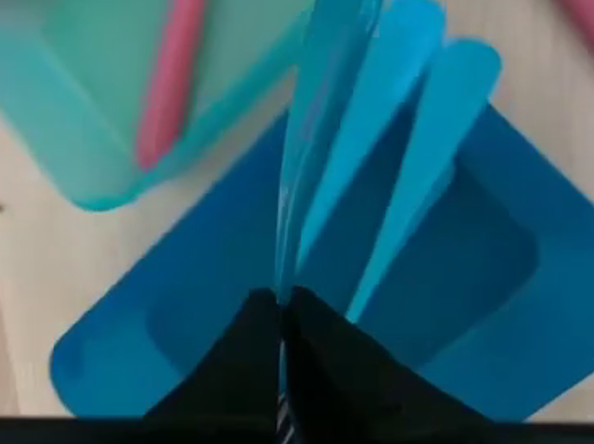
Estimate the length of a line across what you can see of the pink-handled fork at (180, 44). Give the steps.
Actual size ~ 1.7 cm
Endpoints: (161, 40), (199, 49)
Size in the image = sqrt((199 - 161)**2 + (49 - 40)**2) = 39 px
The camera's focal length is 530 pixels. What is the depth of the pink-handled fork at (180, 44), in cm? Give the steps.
Distance = focal length * actual size / size in the image = 530 * 1.7 / 39 = 23.1 cm
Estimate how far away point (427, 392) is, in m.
0.064
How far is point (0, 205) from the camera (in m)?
0.279
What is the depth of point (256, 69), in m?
0.239
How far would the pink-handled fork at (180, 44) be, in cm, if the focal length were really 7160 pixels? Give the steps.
Distance = focal length * actual size / size in the image = 7160 * 1.7 / 39 = 312.1 cm
